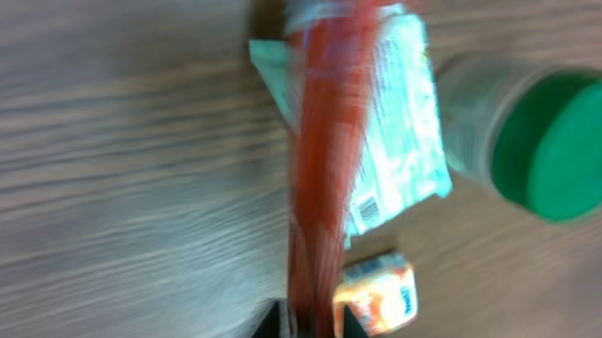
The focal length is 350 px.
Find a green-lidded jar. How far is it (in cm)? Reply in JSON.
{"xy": [547, 124], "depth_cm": 13.0}
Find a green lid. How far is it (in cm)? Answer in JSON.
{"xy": [575, 132], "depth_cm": 13.3}
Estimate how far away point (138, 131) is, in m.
0.158
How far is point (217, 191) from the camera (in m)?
0.183
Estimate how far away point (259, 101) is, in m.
0.170
